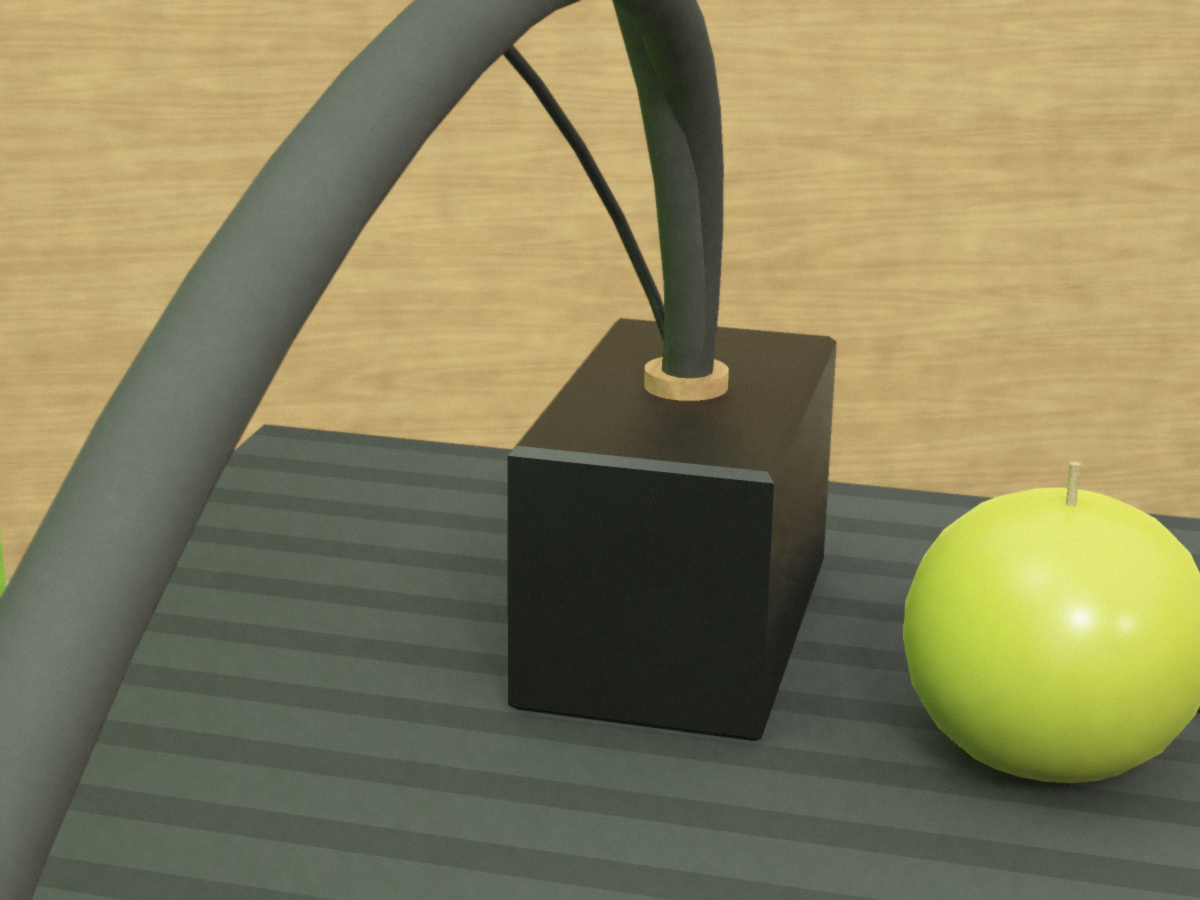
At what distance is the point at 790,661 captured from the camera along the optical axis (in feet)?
1.74

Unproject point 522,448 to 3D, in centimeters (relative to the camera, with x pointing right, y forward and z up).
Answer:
(-1.9, 47.6, 0.0)

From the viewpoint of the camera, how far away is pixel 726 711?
0.48 meters

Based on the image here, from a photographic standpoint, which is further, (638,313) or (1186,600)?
(638,313)

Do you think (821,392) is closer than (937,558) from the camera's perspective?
No

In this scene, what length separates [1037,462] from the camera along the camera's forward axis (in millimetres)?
2683

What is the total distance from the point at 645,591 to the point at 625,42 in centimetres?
13.2

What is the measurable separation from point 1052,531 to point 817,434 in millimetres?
102

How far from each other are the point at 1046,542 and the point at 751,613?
0.07 metres

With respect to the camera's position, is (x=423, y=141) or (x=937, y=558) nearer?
(x=423, y=141)

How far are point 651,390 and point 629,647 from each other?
0.07 meters

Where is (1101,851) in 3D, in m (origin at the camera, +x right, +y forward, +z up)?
(0.113, 0.444, -0.090)

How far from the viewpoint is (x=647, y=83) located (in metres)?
0.44

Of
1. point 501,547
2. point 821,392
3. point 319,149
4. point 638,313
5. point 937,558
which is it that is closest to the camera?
point 319,149

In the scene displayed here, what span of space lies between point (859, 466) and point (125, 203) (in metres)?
1.01

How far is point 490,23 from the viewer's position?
270 millimetres

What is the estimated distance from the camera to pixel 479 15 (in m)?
0.27

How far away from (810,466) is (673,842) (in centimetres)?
12.5

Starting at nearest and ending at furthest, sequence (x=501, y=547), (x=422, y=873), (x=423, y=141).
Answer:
(x=423, y=141) < (x=422, y=873) < (x=501, y=547)

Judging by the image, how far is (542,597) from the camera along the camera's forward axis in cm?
48.7

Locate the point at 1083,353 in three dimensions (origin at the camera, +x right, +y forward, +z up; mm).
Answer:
(643, 2634, 128)

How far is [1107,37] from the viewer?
97.71 inches

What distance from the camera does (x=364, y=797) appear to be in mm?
461
